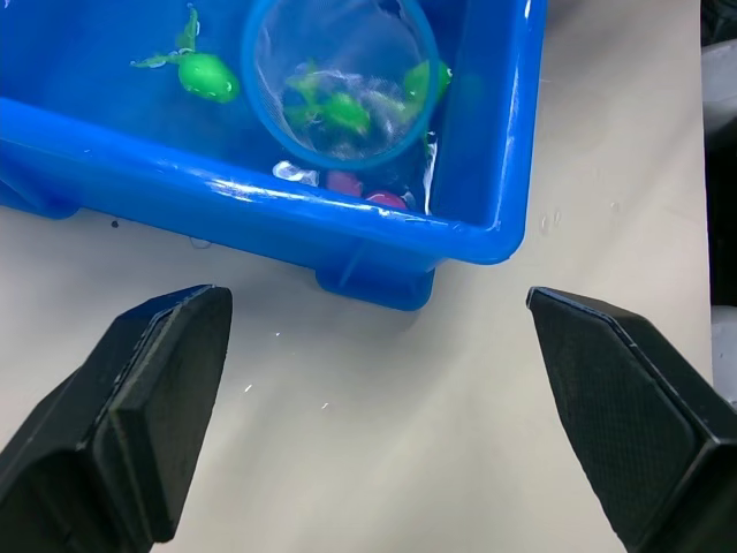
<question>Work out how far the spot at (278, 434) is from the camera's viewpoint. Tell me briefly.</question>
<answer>Estimated at 15.6 centimeters.</answer>
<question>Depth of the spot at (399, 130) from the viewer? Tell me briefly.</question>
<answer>It's 17.4 centimeters away.</answer>
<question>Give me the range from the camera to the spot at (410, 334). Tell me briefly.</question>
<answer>Estimated at 17.4 centimeters.</answer>
